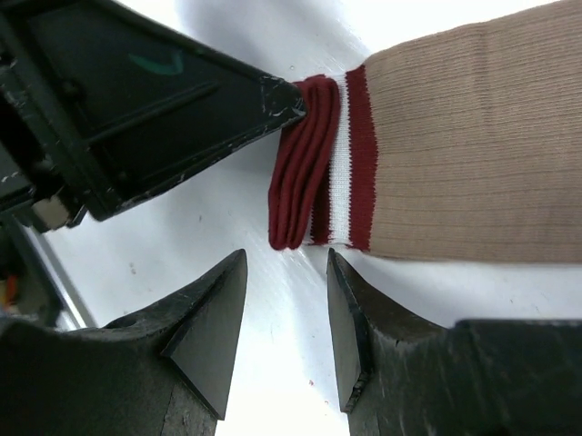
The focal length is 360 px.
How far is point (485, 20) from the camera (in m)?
0.117
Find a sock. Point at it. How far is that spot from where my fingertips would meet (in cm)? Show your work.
Where the fingertips would meet: at (285, 260), depth: about 14.9 cm
Sock: at (439, 150), depth: about 13.2 cm
Ahead = object depth - fingertip depth = 13.2 - 14.9 = -1.7 cm
Right of the fingertips: about 5.7 cm
Down from the fingertips: about -4.3 cm
Straight-line distance = sqrt(ahead^2 + right^2 + down^2) = sqrt((-1.7)^2 + 5.7^2 + (-4.3)^2) = 7.3 cm
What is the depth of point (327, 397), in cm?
17.8
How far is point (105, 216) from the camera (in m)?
0.115
